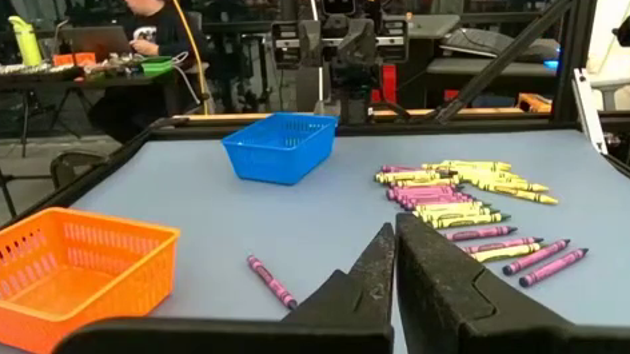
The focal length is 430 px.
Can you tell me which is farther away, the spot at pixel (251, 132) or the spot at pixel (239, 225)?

the spot at pixel (251, 132)

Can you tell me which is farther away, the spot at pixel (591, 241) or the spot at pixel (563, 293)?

the spot at pixel (591, 241)

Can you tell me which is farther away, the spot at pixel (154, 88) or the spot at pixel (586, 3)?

the spot at pixel (154, 88)

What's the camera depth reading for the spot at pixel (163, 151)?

roughly 72.1 cm

